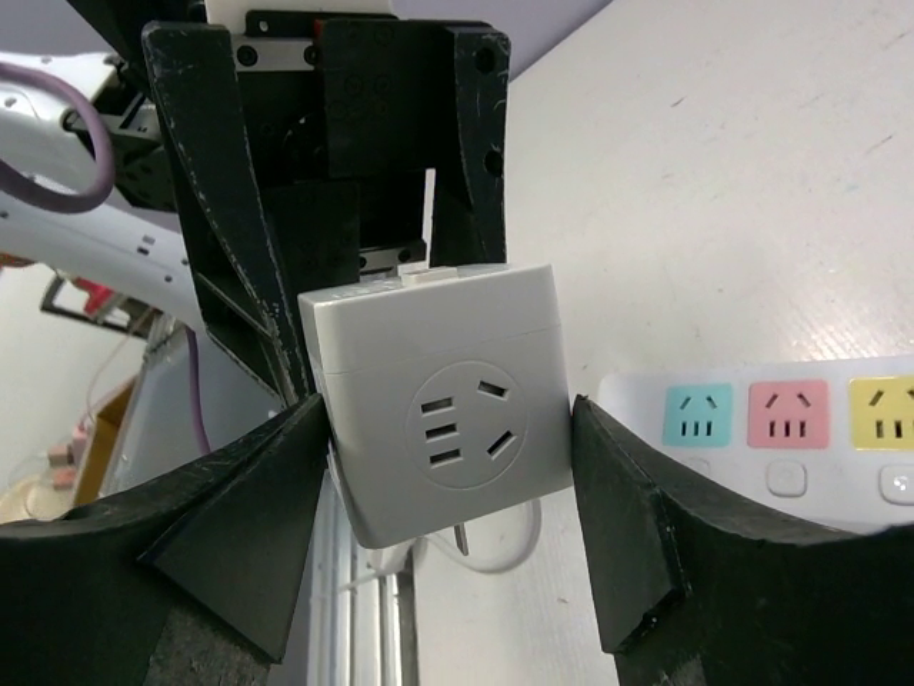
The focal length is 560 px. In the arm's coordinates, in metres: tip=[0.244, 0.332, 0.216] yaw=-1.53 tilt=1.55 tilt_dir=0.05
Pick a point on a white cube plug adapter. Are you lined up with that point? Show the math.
White cube plug adapter: at (439, 363)
Spot straight below the gripper: (448, 409)
Error right in the picture ≈ 0.014 m
Error up in the picture ≈ -0.002 m
Picture right, in the arm's axes = (cos(yaw), sin(yaw)) = (cos(-1.53), sin(-1.53)) = (0.041, -0.999)
Picture up, in the arm's axes = (-sin(yaw), cos(yaw)) = (0.999, 0.041)
Move = error right * picture right + error up * picture up = 0.014 * (0.041, -0.999) + (-0.002) * (0.999, 0.041) = (-0.001, -0.014) m
Goal = tip + move = (0.244, 0.332) + (-0.001, -0.014) = (0.243, 0.318) m
Distance to move = sqrt((-0.001)^2 + (-0.014)^2) = 0.014 m
Lined up (within 0.02 m)? 0.014 < 0.02, so yes
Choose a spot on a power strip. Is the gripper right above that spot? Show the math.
Power strip: at (810, 439)
Spot straight below the gripper: (448, 409)
Error right in the picture ≈ 0.069 m
Error up in the picture ≈ 0.043 m, after correcting for the viewing angle (in raw pixels, the point is below the landing spot)
Picture right, in the arm's axes = (cos(yaw), sin(yaw)) = (cos(-1.53), sin(-1.53)) = (0.041, -0.999)
Picture up, in the arm's axes = (-sin(yaw), cos(yaw)) = (0.999, 0.041)
Move = error right * picture right + error up * picture up = 0.069 * (0.041, -0.999) + 0.043 * (0.999, 0.041) = (0.046, -0.067) m
Goal = tip + move = (0.244, 0.332) + (0.046, -0.067) = (0.290, 0.265) m
Distance to move = sqrt(0.046^2 + (-0.067)^2) = 0.081 m
Lined up (within 0.02 m)? 0.081 >= 0.02, so no
